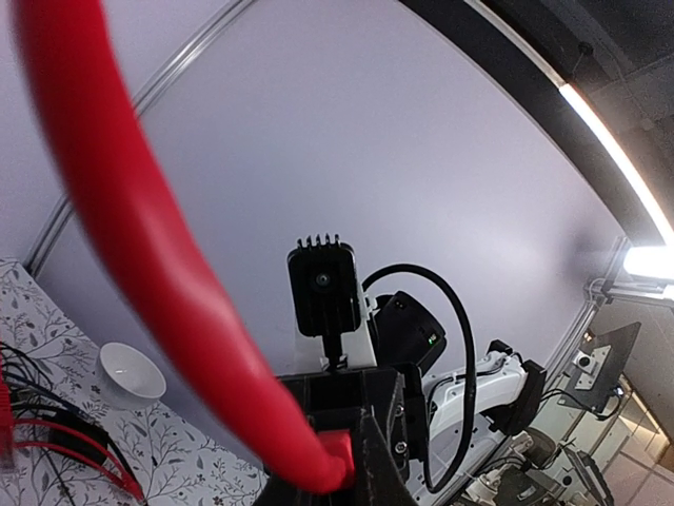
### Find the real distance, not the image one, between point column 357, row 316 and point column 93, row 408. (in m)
The distance is about 0.451 meters.

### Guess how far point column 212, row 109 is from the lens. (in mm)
About 625 millimeters from the camera.

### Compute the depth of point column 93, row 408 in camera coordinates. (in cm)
About 39.9 centimeters from the camera.

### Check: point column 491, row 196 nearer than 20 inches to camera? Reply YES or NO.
NO

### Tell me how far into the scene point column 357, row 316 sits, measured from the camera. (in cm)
It's 20.1 centimeters away.

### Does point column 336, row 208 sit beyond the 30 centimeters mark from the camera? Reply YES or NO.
YES

